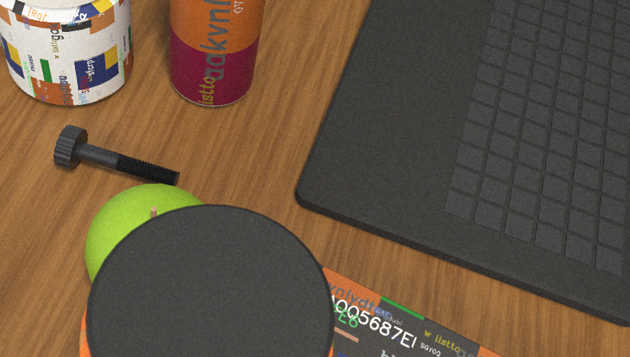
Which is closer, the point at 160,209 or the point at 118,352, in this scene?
the point at 118,352

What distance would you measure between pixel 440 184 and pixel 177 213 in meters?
0.232

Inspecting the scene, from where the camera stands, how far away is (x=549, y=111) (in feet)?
1.549

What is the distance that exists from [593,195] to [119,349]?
33.6 cm

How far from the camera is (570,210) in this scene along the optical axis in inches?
16.87

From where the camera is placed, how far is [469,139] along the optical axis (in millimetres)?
444

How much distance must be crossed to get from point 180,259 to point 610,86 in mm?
388

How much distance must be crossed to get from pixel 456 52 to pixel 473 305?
18.5cm

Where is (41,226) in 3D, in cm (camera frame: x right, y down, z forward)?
(-14.7, 2.6, 37.3)

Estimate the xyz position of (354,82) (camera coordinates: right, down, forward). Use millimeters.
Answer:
(26, -62, 454)

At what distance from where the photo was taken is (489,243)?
40.5 cm

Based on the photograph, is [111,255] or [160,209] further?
[160,209]

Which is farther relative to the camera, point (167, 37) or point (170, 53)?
point (167, 37)

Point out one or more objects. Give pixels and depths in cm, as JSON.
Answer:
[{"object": "laptop", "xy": [489, 142], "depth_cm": 44.7}]

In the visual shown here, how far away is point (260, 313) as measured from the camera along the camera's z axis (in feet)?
0.692

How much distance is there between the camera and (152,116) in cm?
42.5

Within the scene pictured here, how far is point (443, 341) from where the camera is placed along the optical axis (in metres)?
0.342

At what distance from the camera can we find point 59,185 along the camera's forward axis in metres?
0.388
